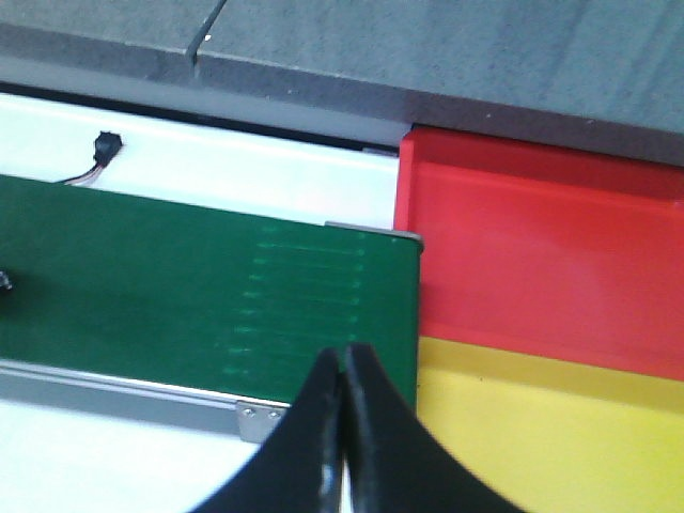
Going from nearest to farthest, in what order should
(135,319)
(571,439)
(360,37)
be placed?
(135,319) → (571,439) → (360,37)

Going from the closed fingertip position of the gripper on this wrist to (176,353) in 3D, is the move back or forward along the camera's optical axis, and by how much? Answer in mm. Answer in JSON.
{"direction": "forward", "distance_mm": 219}

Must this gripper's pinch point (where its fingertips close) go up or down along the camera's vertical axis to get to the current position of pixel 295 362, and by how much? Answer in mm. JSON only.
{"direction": "down", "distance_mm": 45}

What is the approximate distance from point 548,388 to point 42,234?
1.302 feet

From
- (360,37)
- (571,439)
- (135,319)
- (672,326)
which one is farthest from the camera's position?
(360,37)

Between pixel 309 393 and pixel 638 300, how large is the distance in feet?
1.56

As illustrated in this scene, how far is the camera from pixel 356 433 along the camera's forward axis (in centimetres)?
8.3

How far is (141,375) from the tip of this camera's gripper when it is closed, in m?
0.25

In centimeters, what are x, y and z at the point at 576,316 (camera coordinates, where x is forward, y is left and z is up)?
(45.9, -20.6, -6.3)

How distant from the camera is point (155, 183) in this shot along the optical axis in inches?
20.48

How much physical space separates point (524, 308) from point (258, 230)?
0.786 feet

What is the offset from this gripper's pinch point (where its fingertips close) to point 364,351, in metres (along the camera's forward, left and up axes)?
(-0.010, -0.002, 0.010)

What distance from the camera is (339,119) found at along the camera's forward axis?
1.829ft

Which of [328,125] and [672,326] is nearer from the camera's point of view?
[672,326]

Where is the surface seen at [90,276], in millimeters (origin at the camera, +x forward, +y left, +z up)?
(364, 171, -22)

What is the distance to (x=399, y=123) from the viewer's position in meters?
0.55

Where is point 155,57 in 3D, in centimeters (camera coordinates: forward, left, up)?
(50.9, 17.6, 17.9)

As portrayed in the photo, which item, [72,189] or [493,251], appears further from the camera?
[493,251]

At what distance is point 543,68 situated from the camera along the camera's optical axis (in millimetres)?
541

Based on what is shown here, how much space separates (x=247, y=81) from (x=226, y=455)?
1.117 ft

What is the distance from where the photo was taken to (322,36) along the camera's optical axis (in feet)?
1.77

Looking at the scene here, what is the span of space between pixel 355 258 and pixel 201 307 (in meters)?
0.12

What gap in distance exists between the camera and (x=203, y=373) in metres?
0.33

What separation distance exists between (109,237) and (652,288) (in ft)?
1.54

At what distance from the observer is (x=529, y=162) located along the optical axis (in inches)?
21.73

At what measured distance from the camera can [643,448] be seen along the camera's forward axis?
0.39 meters

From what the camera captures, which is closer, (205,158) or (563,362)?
(563,362)
